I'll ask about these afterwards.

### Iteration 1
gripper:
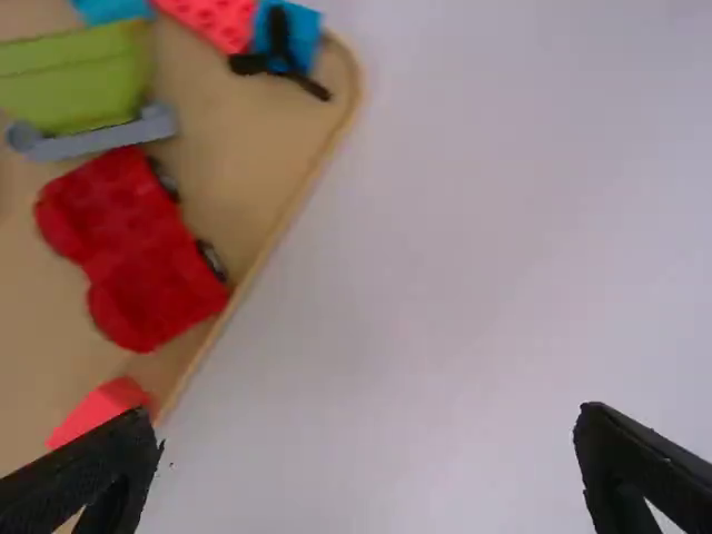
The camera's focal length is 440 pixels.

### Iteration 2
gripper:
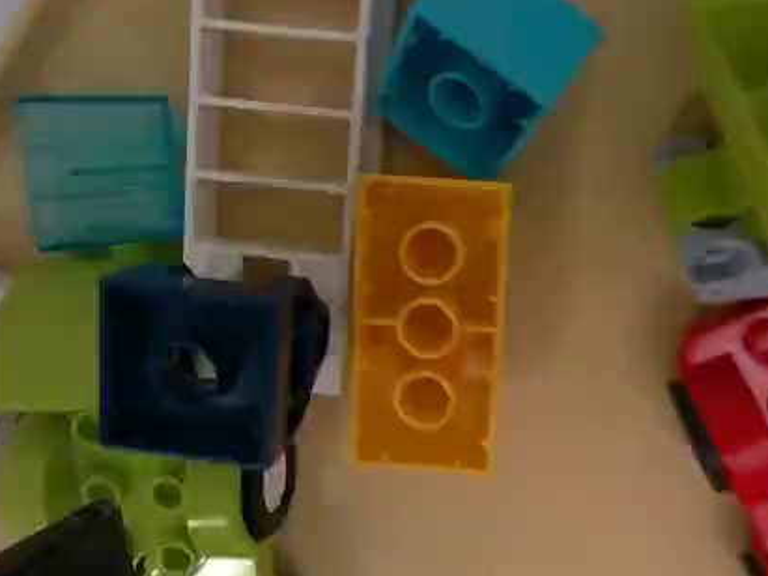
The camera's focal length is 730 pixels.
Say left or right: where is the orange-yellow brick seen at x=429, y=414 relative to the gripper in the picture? left
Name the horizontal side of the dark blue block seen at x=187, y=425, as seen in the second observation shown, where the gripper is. right
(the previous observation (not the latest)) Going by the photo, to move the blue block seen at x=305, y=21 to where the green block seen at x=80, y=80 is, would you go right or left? left
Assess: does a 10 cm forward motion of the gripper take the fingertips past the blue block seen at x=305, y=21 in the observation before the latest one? Nope.
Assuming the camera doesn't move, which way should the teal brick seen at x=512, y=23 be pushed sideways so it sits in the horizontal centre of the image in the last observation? left
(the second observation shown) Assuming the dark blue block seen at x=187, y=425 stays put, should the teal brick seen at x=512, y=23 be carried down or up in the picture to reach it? down
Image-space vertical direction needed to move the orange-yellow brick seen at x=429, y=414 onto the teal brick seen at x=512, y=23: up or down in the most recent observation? up
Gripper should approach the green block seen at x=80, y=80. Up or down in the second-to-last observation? up
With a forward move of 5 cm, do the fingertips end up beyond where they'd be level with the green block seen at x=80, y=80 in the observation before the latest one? Nope.
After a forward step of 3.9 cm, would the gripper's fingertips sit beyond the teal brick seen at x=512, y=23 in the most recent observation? Nope.
